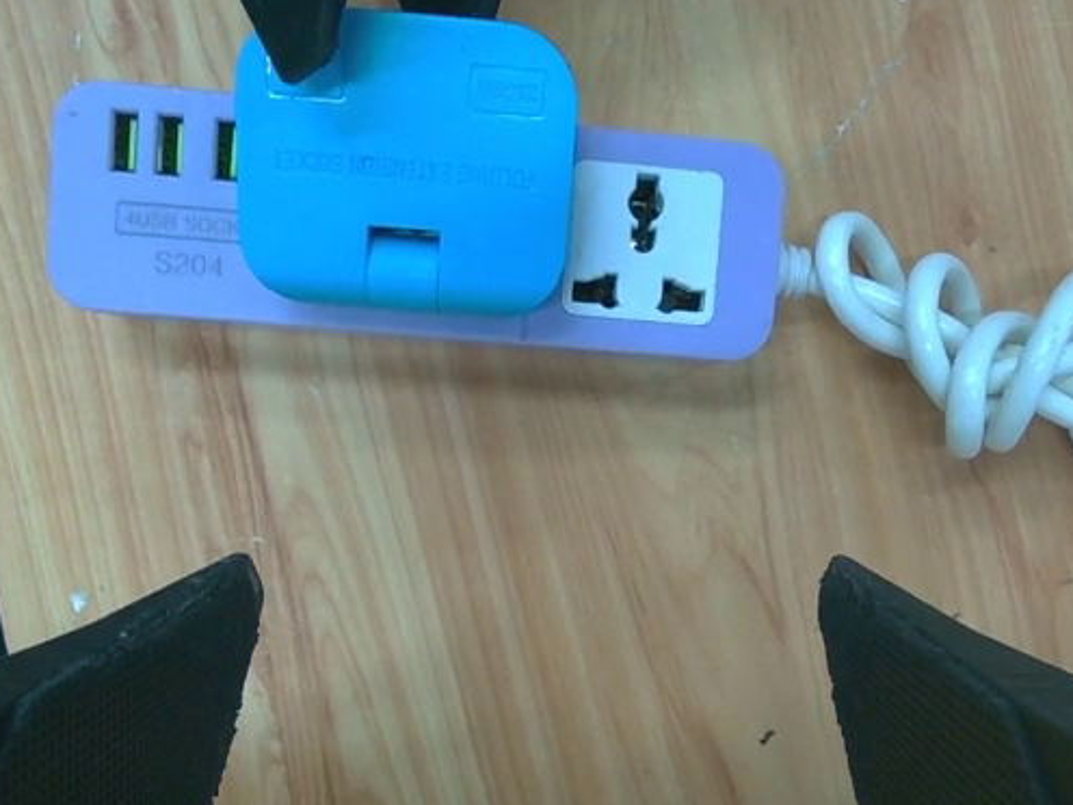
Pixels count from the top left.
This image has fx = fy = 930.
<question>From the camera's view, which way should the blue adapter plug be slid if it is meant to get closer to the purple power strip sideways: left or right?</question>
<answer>Left</answer>
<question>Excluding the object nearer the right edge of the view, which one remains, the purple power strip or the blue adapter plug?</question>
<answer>The purple power strip</answer>
